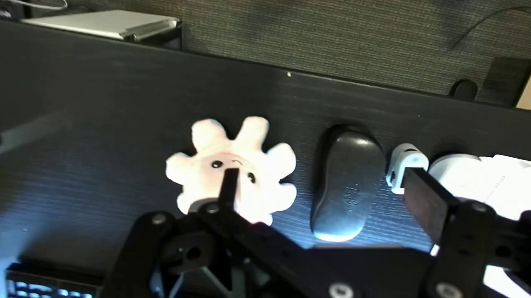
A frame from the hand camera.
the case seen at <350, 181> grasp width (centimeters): 7.5
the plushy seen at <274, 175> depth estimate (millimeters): 397
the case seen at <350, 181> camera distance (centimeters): 39.5
